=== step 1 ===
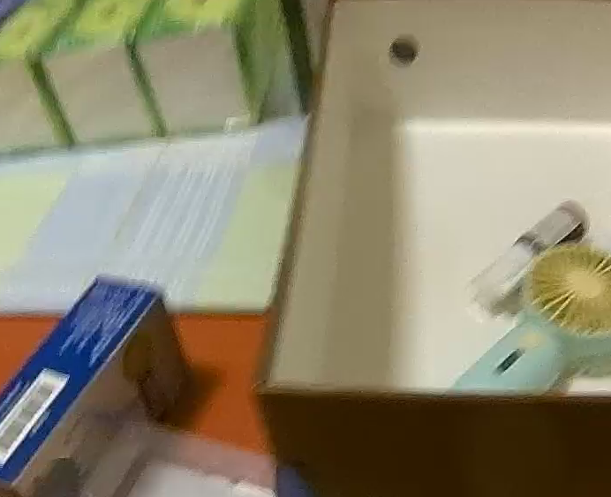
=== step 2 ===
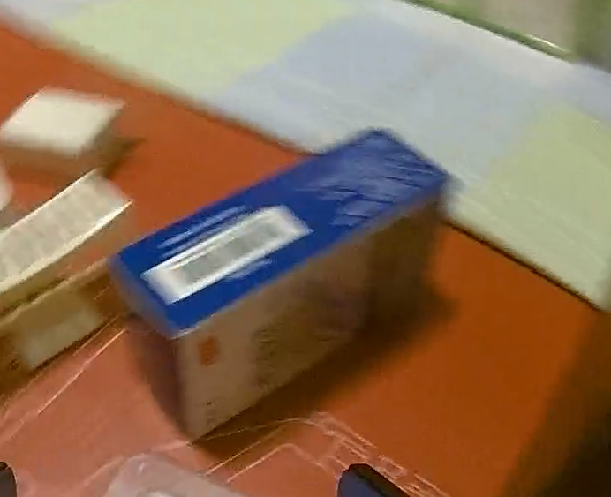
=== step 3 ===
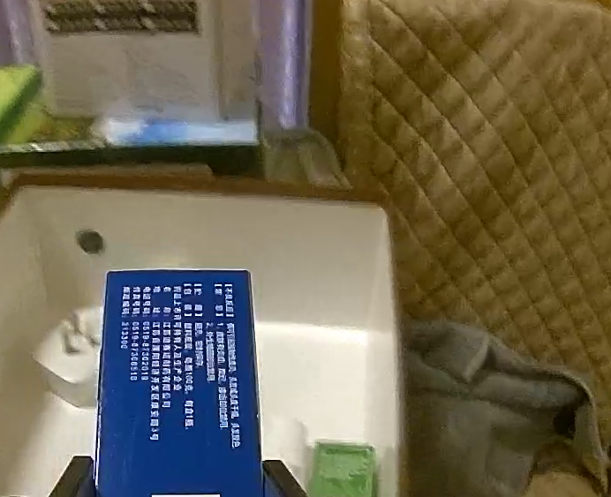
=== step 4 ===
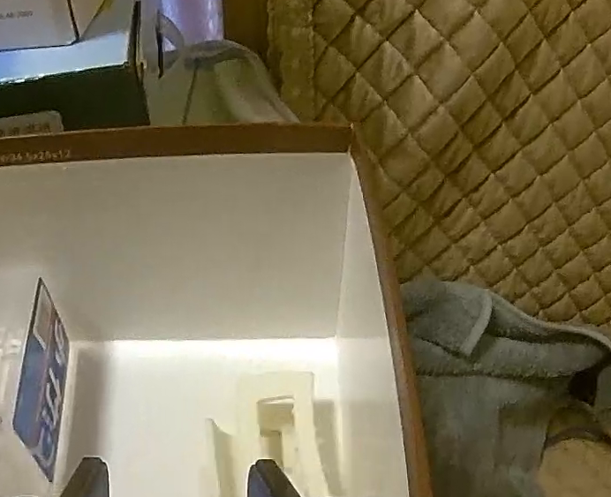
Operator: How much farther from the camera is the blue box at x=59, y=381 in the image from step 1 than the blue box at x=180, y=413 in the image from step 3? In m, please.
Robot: 0.133 m.
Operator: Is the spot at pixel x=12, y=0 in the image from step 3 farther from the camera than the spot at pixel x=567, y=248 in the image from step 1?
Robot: Yes.
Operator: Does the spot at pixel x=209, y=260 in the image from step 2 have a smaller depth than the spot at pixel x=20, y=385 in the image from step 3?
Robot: Yes.
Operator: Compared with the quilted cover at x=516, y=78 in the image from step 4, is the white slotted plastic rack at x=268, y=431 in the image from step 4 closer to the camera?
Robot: Yes.
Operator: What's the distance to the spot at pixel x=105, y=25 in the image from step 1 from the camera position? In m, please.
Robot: 0.505 m.
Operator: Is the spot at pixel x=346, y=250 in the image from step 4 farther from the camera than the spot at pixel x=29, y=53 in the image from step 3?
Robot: No.
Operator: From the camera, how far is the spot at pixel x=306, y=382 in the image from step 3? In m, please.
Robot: 0.431 m.
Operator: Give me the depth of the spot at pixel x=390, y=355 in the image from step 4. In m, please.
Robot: 0.174 m.
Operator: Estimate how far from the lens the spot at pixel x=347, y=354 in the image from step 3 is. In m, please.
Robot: 0.453 m.
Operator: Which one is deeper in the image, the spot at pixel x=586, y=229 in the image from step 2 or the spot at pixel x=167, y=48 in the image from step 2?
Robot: The spot at pixel x=167, y=48 in the image from step 2.
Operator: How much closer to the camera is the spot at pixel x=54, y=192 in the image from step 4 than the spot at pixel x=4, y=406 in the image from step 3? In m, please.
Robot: 0.150 m.
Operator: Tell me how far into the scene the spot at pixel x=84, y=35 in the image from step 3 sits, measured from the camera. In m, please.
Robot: 0.419 m.
